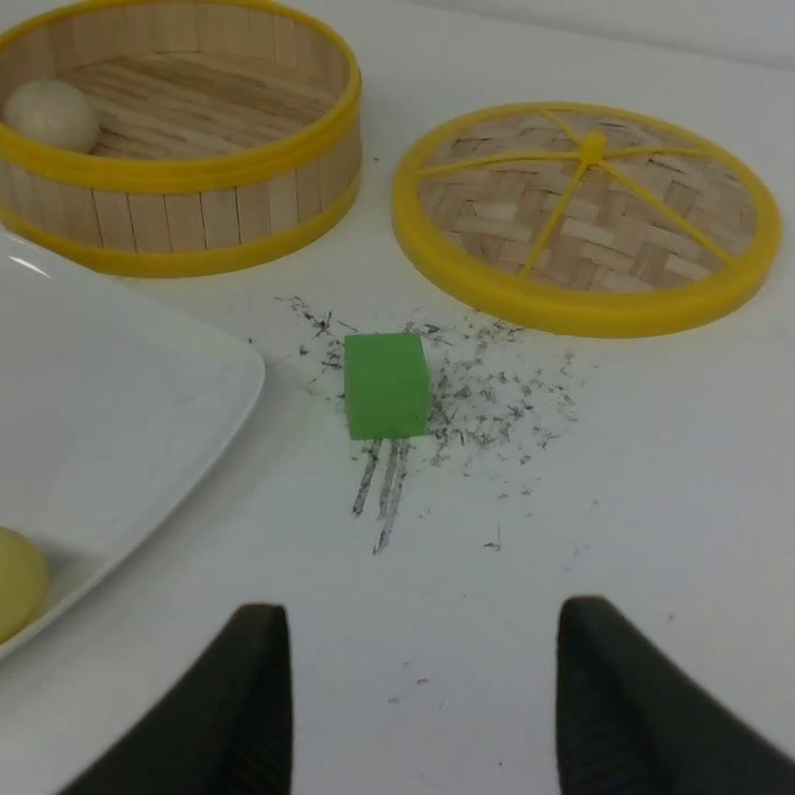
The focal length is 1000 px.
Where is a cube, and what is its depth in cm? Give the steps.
Pixel: (387, 371)
Opposite edges: (385, 335), (389, 437)
Apparent size = √((389 - 385)² + (437 - 335)²) = 102 px
True size ≈ 4.6 cm
Depth = focal length · true size / apparent size = 1000 · 4.6 / 102 = 45.1 cm
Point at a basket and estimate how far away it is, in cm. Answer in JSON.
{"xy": [214, 180], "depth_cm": 50.3}
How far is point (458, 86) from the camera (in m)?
0.709
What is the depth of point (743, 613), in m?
0.393
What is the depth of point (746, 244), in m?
0.543
